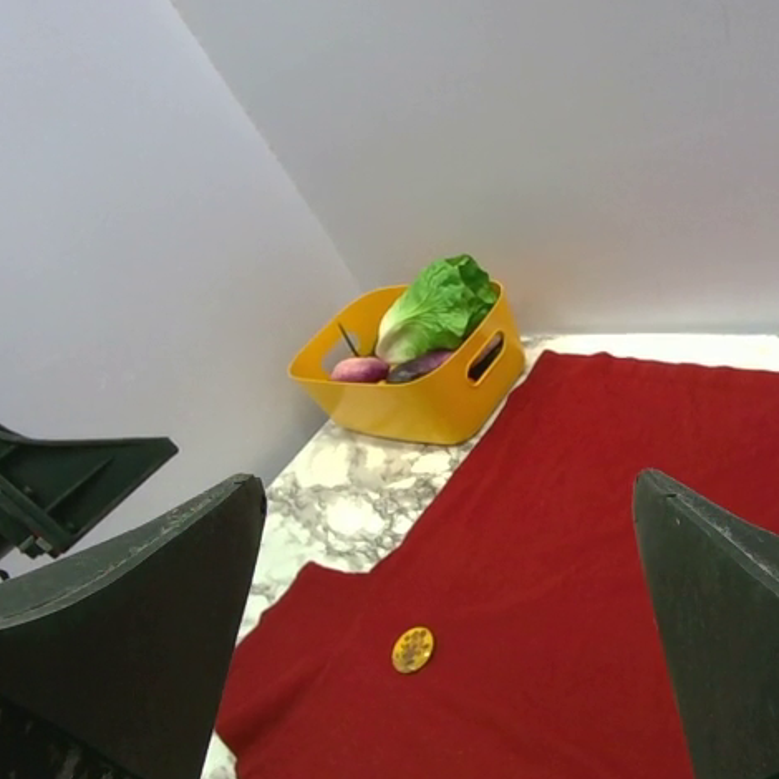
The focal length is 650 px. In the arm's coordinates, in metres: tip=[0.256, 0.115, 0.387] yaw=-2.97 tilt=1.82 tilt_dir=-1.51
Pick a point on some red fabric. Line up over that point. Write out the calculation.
Red fabric: at (542, 695)
Where the gripper would land: below the picture
Gap right in the picture: about -0.100 m
Gap up in the picture: about 0.177 m
Picture right, in the arm's axes = (cos(yaw), sin(yaw)) = (cos(-2.97), sin(-2.97)) = (-0.985, -0.171)
Picture up, in the arm's axes = (-sin(yaw), cos(yaw)) = (0.171, -0.985)
Move = gap right * picture right + gap up * picture up = -0.100 * (-0.985, -0.171) + 0.177 * (0.171, -0.985) = (0.129, -0.157) m
Target = tip + move = (0.256, 0.115) + (0.129, -0.157) = (0.385, -0.042) m
Distance to move = sqrt(0.129^2 + (-0.157)^2) = 0.203 m
Already lined up (within 0.02 m)? 0.203 >= 0.02, so no
